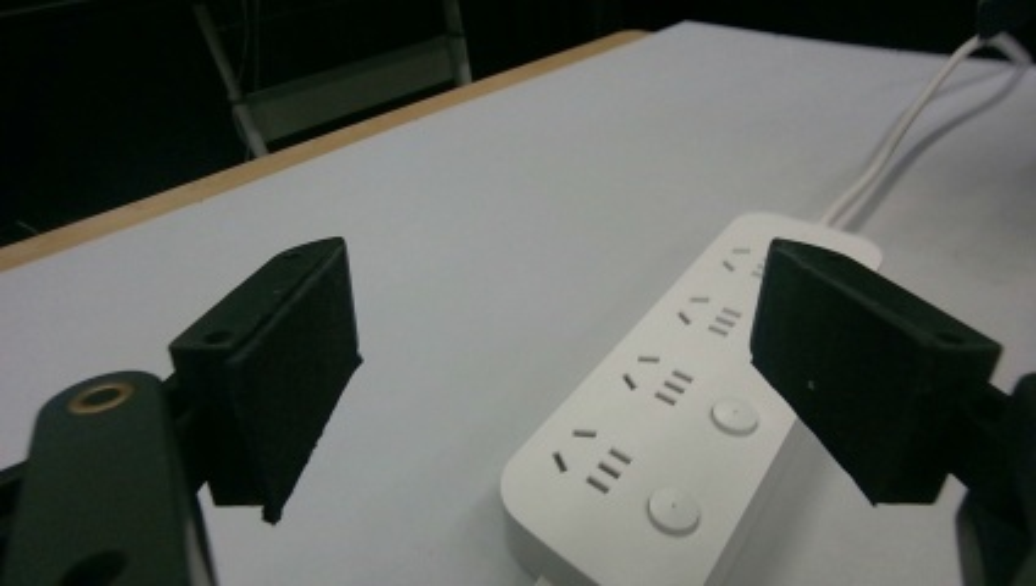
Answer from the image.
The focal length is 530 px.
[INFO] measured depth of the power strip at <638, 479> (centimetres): 16.6
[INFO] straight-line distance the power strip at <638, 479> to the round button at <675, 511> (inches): 0.6
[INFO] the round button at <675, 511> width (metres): 0.015
